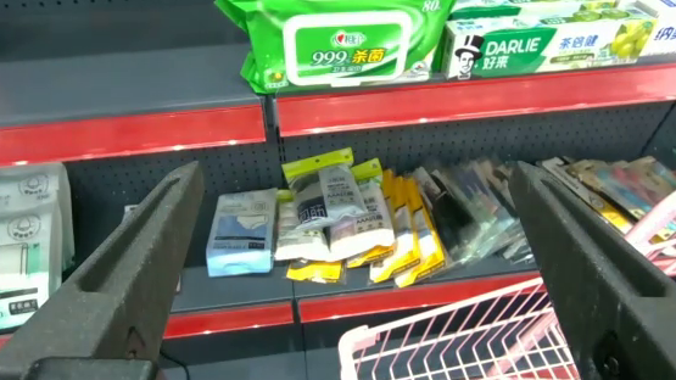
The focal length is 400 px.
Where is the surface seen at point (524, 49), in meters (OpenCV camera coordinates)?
(0.197, -0.149, 0.425)

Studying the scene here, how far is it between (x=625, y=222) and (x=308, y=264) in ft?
2.340

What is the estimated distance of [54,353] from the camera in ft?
0.210

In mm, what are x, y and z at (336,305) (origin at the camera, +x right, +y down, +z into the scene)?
(-1, 214, 741)

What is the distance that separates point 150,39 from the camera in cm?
51.4

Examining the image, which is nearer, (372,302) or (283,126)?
(283,126)

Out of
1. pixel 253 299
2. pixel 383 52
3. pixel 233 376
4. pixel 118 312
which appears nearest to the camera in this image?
pixel 118 312

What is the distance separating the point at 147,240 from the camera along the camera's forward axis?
0.302 feet

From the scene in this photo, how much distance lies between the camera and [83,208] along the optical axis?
84.4cm

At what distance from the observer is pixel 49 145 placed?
1.263 ft

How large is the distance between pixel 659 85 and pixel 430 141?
0.452m

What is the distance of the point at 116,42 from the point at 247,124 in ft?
0.840

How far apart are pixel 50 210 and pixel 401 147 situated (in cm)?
71.0

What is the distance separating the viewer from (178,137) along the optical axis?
0.400m

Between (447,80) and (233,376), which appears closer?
(447,80)

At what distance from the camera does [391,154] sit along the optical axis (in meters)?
0.908

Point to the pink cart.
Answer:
(447, 312)

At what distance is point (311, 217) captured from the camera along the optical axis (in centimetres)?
75.2
